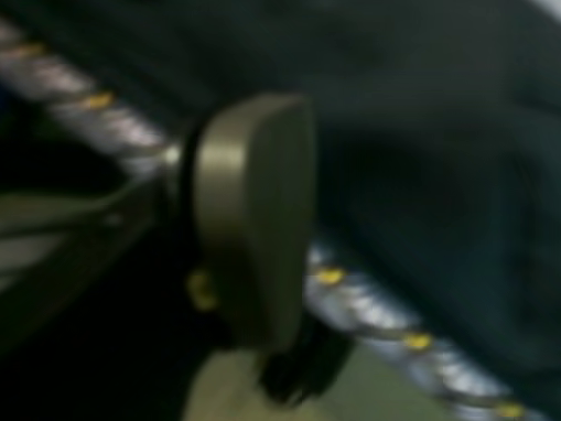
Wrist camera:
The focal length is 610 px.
Input: Estimate the distance between the camera and the point at column 263, row 30. Give it in cm.
Output: 22.3
Input: Does the point at column 432, row 14 appear closer to the camera than the point at column 280, row 401 in this picture?
Output: yes
Input: Is the point at column 324, row 259 at less than 50 cm from the camera?
Output: yes
Input: Can you tell how far the point at column 427, row 255 is from the camera, in cm?
Output: 20.3
